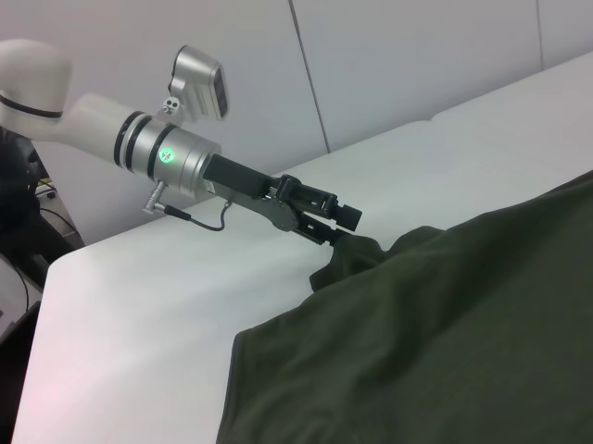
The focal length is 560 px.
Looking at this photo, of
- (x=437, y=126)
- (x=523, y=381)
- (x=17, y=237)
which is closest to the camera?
(x=523, y=381)

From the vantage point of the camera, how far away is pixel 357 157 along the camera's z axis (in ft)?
2.68

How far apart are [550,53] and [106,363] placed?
82.0 centimetres

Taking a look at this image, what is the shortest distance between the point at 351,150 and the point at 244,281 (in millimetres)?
338

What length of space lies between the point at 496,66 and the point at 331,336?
0.64 m

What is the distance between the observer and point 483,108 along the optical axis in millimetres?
847

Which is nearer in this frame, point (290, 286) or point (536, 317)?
point (536, 317)

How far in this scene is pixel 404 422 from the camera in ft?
1.21

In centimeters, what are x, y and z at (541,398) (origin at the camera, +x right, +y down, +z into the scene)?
(15.1, 11.0, 35.6)

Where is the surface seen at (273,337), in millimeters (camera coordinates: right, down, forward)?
(-24, 97, 480)

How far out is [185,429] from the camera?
0.43 m

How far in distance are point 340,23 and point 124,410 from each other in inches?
23.59

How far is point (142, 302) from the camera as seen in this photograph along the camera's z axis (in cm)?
61.7

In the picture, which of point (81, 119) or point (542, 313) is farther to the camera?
point (81, 119)

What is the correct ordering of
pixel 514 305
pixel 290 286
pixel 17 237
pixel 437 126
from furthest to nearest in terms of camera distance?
1. pixel 17 237
2. pixel 437 126
3. pixel 290 286
4. pixel 514 305

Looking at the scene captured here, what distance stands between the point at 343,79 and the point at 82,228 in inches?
17.67

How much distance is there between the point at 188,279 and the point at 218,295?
0.06m

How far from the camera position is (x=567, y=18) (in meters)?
0.91

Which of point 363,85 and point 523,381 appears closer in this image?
point 523,381

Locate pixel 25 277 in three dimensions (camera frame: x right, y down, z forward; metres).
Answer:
(-0.759, 0.146, 1.558)

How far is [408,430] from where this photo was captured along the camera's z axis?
361 mm

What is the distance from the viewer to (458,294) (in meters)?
0.46

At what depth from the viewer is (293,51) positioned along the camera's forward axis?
31.88 inches
